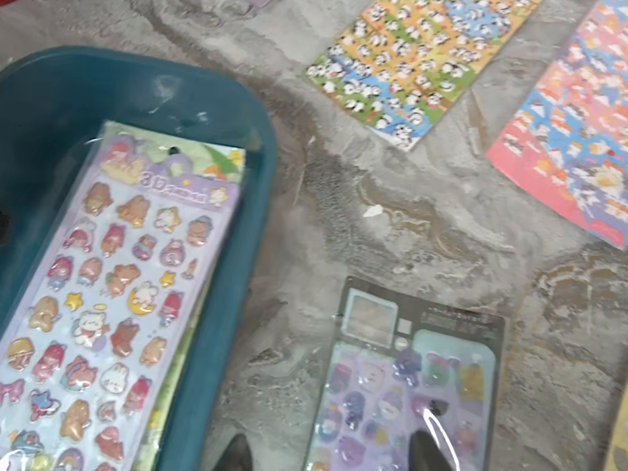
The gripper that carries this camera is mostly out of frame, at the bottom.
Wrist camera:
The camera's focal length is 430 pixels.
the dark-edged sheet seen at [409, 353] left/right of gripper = right
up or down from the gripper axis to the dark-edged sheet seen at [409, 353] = down
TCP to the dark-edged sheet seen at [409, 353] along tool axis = 123 mm
